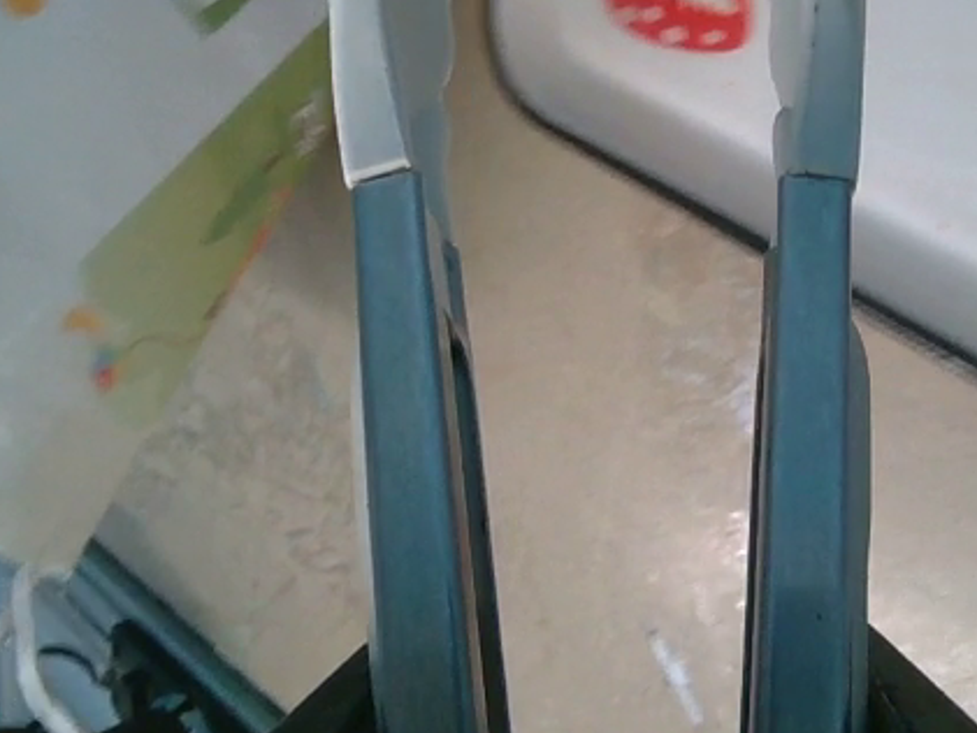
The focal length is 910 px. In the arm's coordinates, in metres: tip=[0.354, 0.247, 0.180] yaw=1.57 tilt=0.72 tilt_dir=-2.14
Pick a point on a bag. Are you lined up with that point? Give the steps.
Bag: at (77, 86)
Going straight down, the gripper lands at: (624, 668)
Gap right in the picture ≈ -0.178 m
Gap up in the picture ≈ 0.084 m
Picture right, in the arm's axes = (cos(yaw), sin(yaw)) = (cos(1.57), sin(1.57)) = (0.001, 1.000)
Picture up, in the arm's axes = (-sin(yaw), cos(yaw)) = (-1.000, 0.001)
Move = gap right × picture right + gap up × picture up = -0.178 × (0.001, 1.000) + 0.084 × (-1.000, 0.001) = (-0.084, -0.178) m
New position = tip + move = (0.354, 0.247) + (-0.084, -0.178) = (0.270, 0.069) m
Distance to move = √((-0.084)² + (-0.178)²) = 0.197 m
Lined up (within 0.02 m)? 0.197 ≥ 0.02, so no
